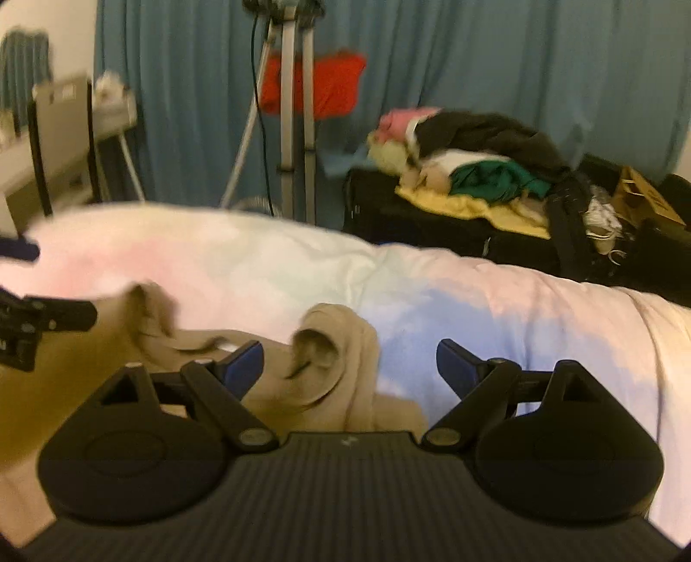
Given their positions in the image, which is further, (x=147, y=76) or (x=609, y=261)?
(x=147, y=76)

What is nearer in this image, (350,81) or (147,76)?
(350,81)

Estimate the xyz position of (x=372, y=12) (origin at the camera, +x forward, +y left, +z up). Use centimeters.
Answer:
(90.2, -7.7, 98.0)

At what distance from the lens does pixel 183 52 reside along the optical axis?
3.577ft

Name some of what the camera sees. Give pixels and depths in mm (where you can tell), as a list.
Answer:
- black suitcase (432,225): 840 mm
- red cloth (333,83): 801 mm
- tripod (287,131): 730 mm
- teal curtain (476,57): 905 mm
- small table (16,163)
- bunched tan sleeve (333,359)

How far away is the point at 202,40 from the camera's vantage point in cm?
105.6

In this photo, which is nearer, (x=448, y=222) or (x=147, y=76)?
(x=448, y=222)

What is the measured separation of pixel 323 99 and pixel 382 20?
19.51 inches

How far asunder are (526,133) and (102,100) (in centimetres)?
177.4

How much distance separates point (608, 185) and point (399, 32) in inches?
41.78

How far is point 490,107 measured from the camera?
1011 millimetres

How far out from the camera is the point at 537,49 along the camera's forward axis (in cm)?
81.7

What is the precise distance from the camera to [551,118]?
95.3cm

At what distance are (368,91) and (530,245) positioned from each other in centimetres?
81.9

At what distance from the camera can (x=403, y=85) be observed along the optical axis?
1.058 meters

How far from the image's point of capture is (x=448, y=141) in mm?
877

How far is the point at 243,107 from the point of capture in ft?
4.082

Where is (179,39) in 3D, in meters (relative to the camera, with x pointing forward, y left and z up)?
(1.049, 0.814, 1.120)
